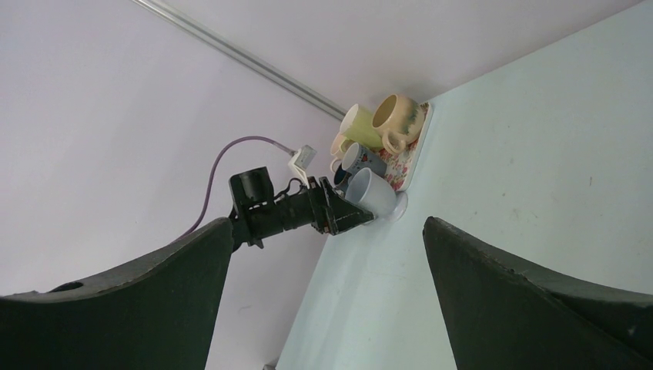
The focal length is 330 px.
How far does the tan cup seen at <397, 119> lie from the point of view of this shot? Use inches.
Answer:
26in
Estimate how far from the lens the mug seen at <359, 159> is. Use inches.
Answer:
29in
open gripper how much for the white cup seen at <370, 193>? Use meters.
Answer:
0.07m
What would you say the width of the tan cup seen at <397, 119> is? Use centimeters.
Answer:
10cm
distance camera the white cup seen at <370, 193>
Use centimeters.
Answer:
61cm
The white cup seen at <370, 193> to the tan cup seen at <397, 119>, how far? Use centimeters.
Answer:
17cm
